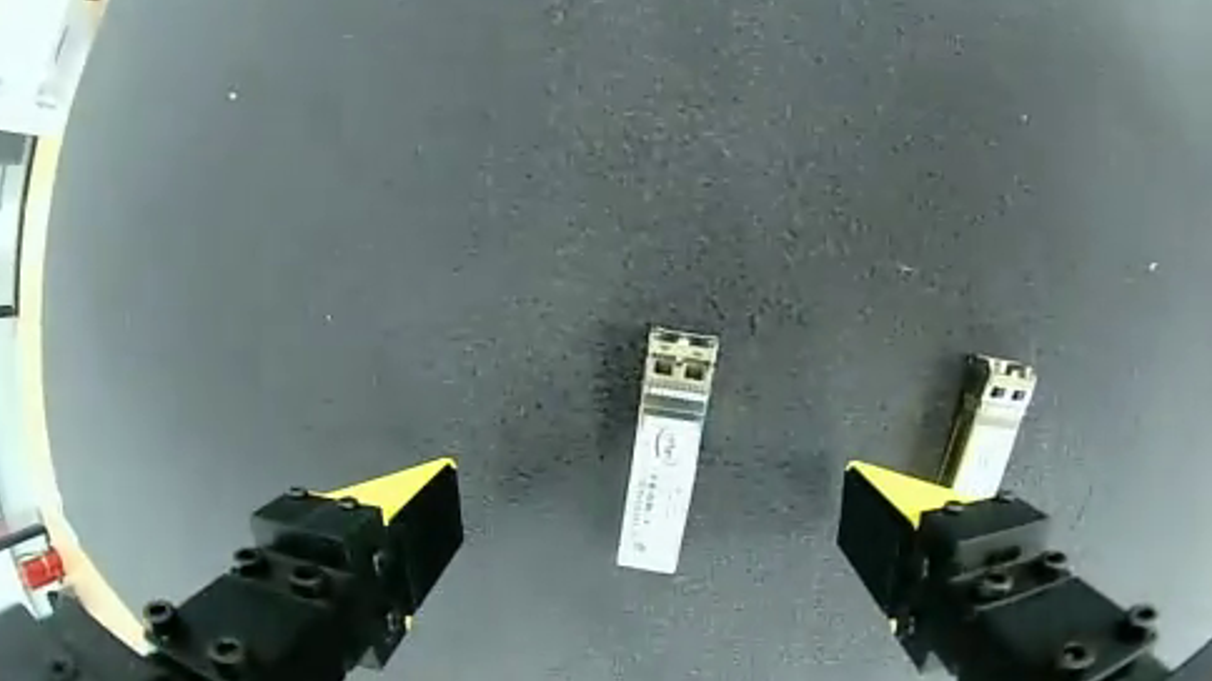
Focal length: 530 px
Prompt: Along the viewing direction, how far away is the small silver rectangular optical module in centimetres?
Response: roughly 11 centimeters

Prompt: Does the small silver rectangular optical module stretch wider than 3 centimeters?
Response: no

